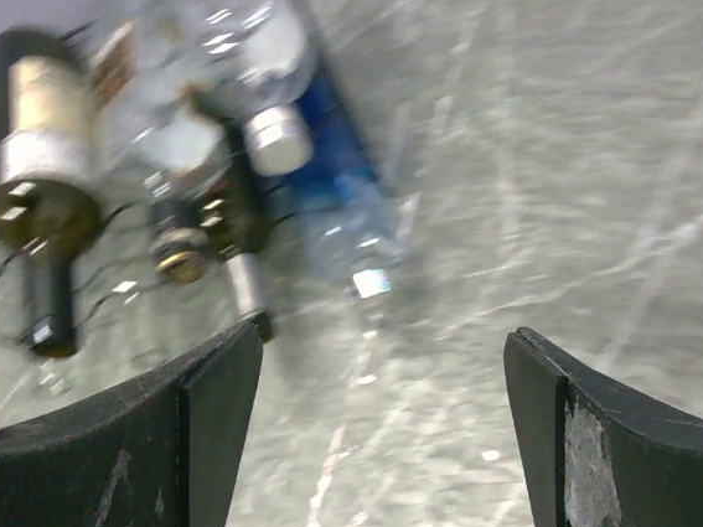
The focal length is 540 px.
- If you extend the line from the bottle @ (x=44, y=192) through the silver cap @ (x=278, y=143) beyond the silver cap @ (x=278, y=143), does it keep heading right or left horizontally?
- Right
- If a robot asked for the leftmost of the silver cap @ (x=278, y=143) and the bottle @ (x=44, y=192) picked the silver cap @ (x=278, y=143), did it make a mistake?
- Yes
